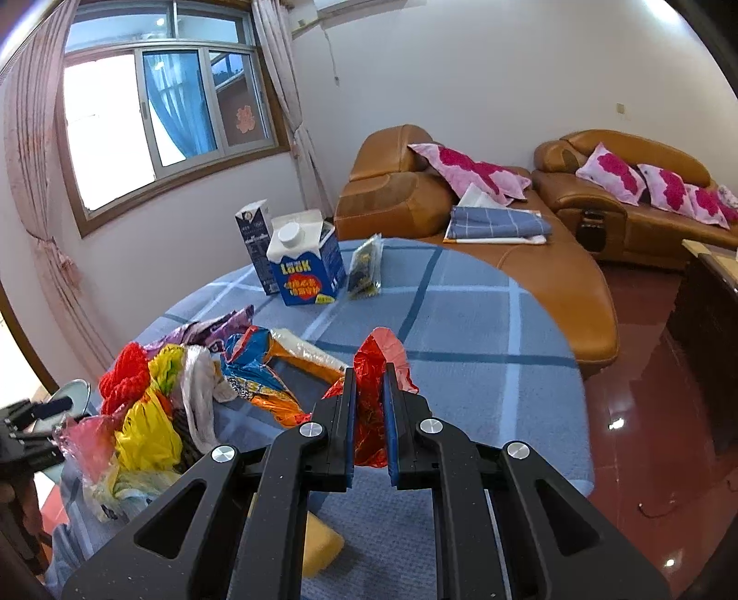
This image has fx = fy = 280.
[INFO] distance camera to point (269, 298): 40.0 centimetres.
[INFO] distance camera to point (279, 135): 208.6 centimetres.
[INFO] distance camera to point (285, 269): 34.3 centimetres.
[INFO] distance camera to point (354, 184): 119.6 centimetres.
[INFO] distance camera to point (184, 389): 16.3 centimetres.
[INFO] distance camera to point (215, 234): 160.4 centimetres.
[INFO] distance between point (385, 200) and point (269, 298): 81.4 centimetres.
